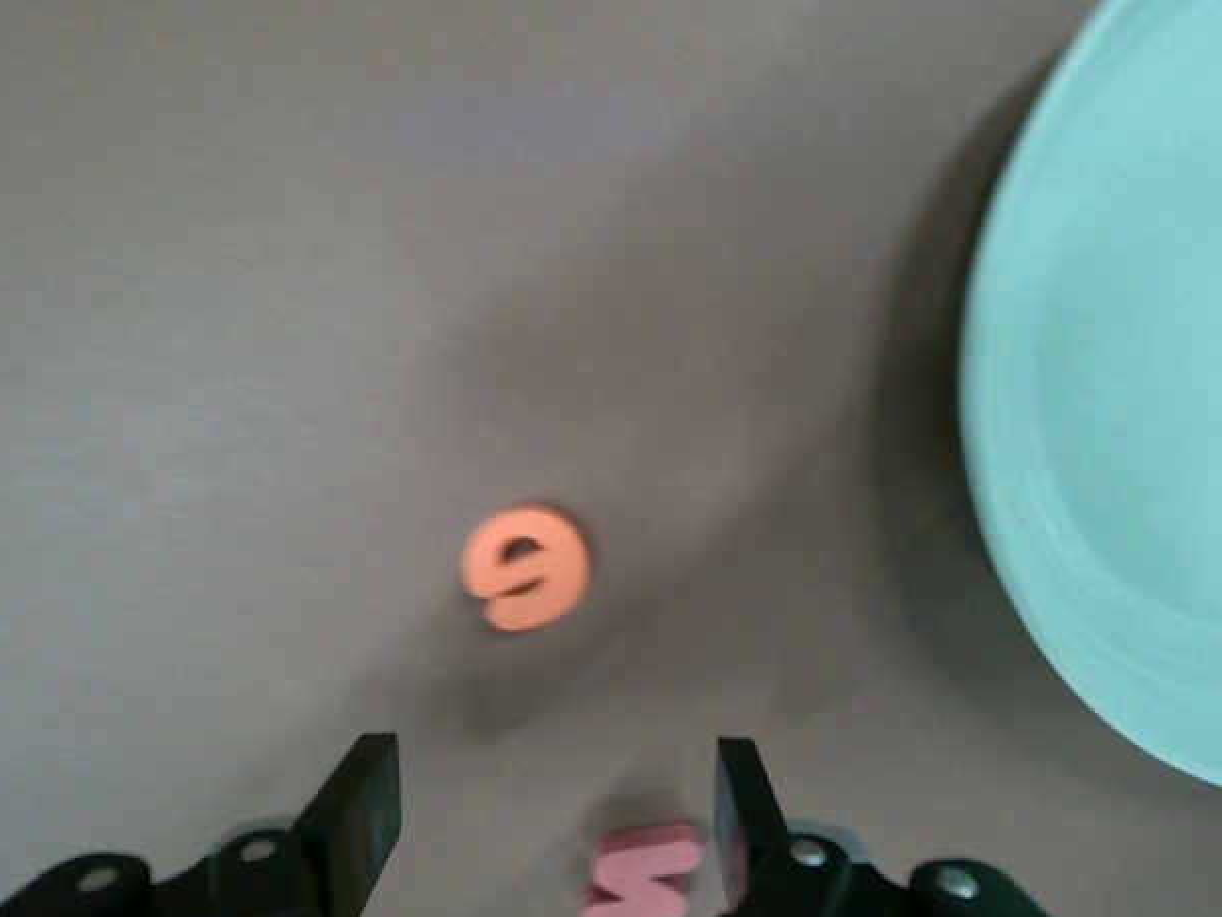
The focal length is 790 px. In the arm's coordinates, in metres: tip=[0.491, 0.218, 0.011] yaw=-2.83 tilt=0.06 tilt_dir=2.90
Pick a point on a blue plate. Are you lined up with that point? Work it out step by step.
Blue plate: at (1109, 332)
Where the gripper would land: (562, 733)
Gap right in the picture ≈ 0.122 m
Gap up in the picture ≈ 0.091 m
Picture right, in the arm's axes = (cos(yaw), sin(yaw)) = (cos(-2.83), sin(-2.83)) = (-0.952, -0.307)
Picture up, in the arm's axes = (-sin(yaw), cos(yaw)) = (0.307, -0.952)
Move = gap right × picture right + gap up × picture up = 0.122 × (-0.952, -0.307) + 0.091 × (0.307, -0.952) = (-0.088, -0.124) m
Goal = tip + move = (0.491, 0.218) + (-0.088, -0.124) = (0.403, 0.094) m
Distance to move = √((-0.088)² + (-0.124)²) = 0.152 m
Lined up (within 0.02 m)? 0.152 ≥ 0.02, so no
